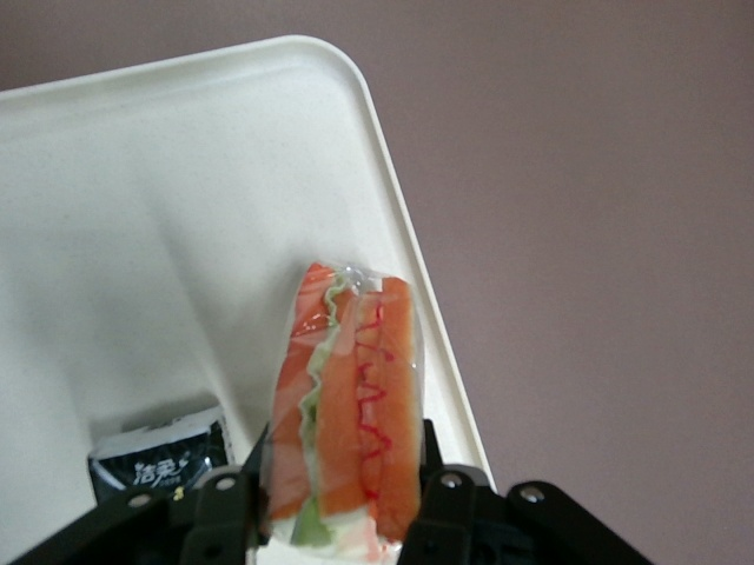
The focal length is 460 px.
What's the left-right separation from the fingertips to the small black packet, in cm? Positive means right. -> -8.3
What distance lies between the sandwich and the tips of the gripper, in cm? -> 3.5
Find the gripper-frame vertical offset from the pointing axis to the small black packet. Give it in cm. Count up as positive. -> -2.7
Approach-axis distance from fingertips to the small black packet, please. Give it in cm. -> 2.9
